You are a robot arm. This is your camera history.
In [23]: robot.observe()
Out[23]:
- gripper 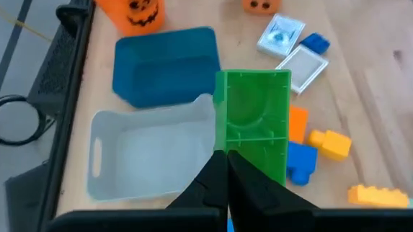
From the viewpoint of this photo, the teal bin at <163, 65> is 0.48 meters away.
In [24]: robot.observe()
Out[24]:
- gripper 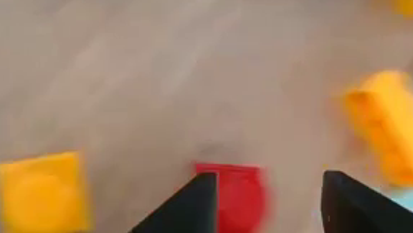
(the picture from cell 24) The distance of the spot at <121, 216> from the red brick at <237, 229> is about 0.06 meters.
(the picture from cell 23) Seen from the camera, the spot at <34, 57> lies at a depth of 1.57 meters.
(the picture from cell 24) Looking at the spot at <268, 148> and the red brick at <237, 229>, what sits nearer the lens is the red brick at <237, 229>.
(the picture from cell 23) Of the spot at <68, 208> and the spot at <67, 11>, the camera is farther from the spot at <67, 11>.
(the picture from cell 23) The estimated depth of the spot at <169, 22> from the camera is 0.53 meters.
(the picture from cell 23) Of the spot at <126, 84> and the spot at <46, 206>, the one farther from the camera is the spot at <126, 84>.
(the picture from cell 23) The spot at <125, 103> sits 0.45 meters from the camera.
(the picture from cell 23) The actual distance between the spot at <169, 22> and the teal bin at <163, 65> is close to 0.12 meters.
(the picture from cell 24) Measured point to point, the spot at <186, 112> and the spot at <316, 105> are 0.07 meters apart.
